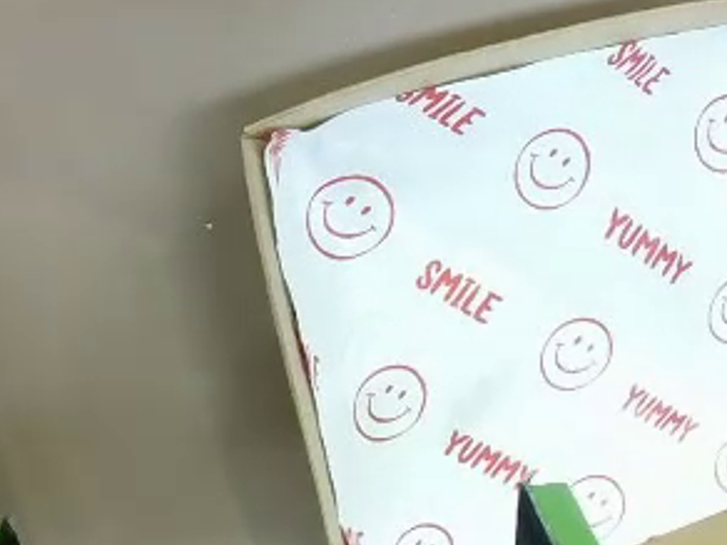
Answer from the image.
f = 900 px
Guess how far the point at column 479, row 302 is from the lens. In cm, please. about 19.3 centimeters
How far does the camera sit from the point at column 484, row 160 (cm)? about 18.1 centimeters
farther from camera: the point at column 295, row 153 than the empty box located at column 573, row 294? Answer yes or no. no
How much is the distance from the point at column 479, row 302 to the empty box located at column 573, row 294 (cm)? about 2.2 centimeters
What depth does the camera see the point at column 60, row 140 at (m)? about 0.174 meters
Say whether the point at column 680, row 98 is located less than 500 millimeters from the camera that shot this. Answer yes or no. yes
